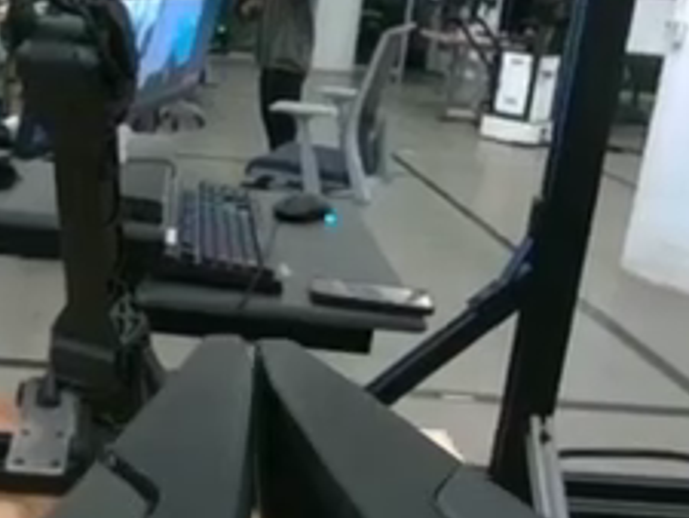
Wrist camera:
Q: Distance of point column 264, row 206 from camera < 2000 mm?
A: yes
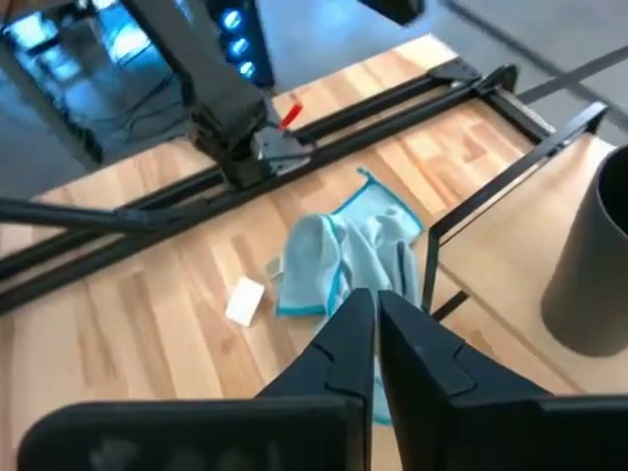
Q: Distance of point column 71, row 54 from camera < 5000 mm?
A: yes
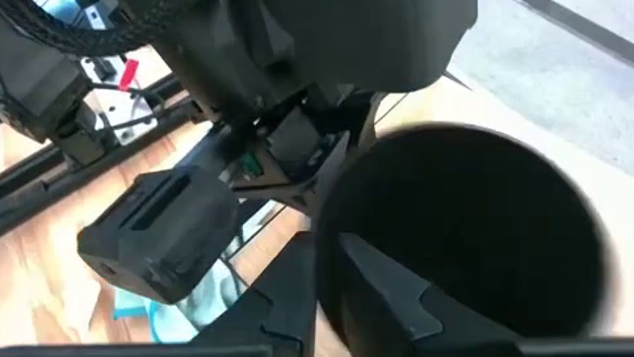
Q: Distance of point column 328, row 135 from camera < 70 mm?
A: no
